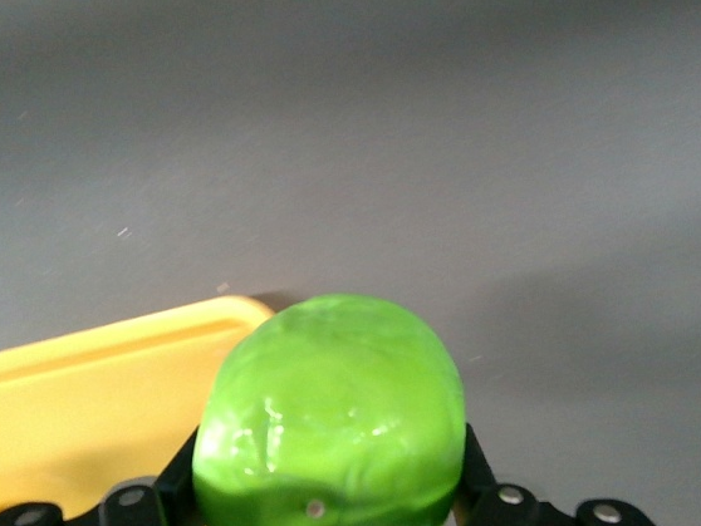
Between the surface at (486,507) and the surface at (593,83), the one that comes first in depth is the surface at (486,507).
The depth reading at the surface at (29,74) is 33.3 cm.
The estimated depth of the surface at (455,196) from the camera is 29.4 cm.
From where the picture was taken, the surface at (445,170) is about 29.3 cm away.
